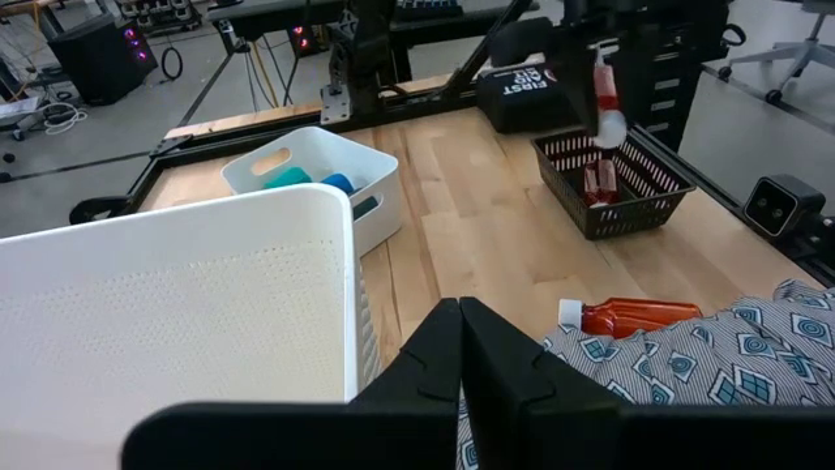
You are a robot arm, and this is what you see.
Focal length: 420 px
### Tell me which is farther from the gripper's fingertips, the small black slotted basket at (654, 206) or the white cap at (613, 129).
the small black slotted basket

### If the goal is clearance from the red bottle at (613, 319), is the correct sideways move for the gripper right or left?
left

### Assess: does a 46 centimeters forward motion of the gripper take the fingertips past the red bottle?
yes

### From the small black slotted basket at (654, 206), is the red bottle down or up in the frame?
down

